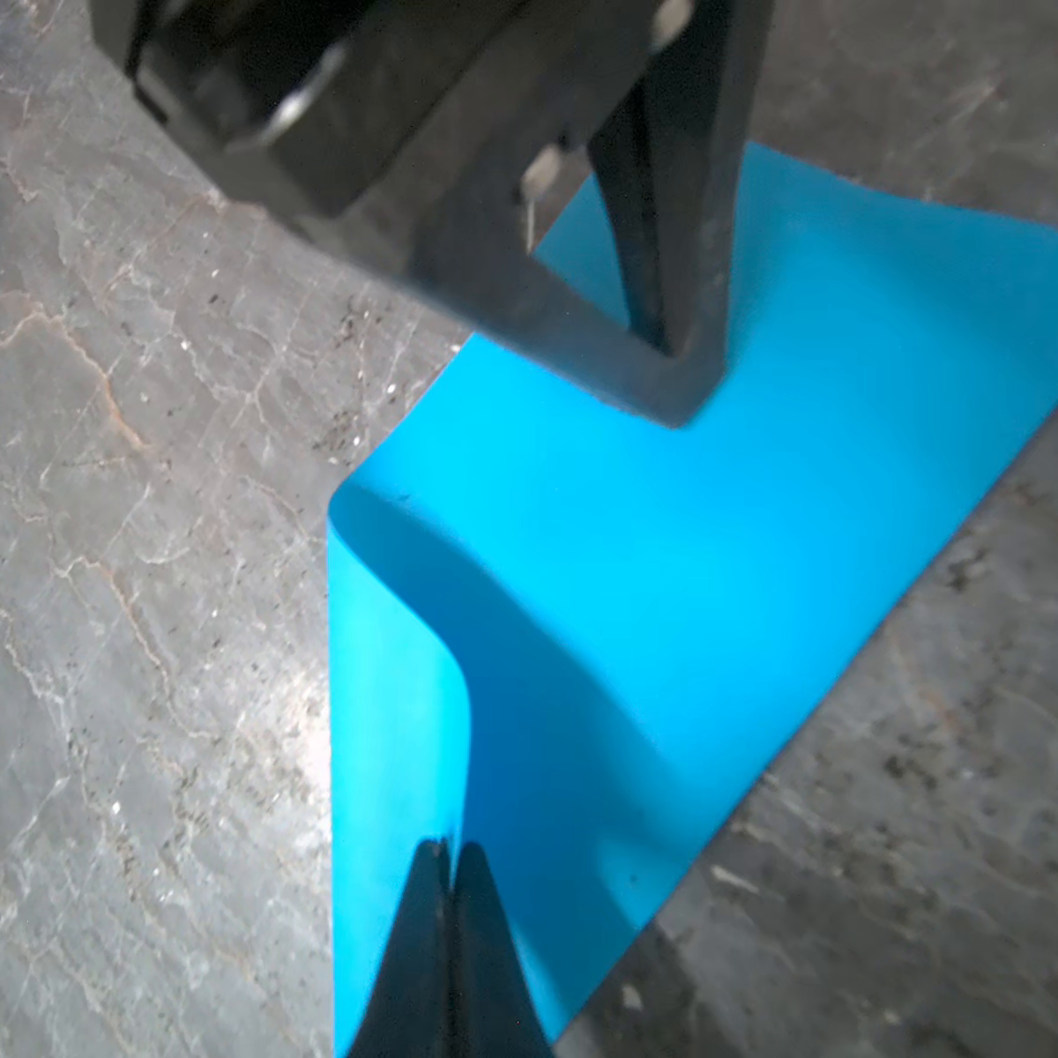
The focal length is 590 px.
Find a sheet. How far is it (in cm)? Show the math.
Location: (788, 549)
Opposite edges: (332, 910), (894, 197)
Apparent size = sqrt((894 - 332)^2 + (910 - 197)^2) = 908 px
Real size ≈ 17.2 cm
Distance = focal length * real size / apparent size = 590 * 17.2 / 908 = 11.2 cm
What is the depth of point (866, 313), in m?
0.110
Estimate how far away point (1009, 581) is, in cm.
9.6
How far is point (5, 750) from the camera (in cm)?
16.4
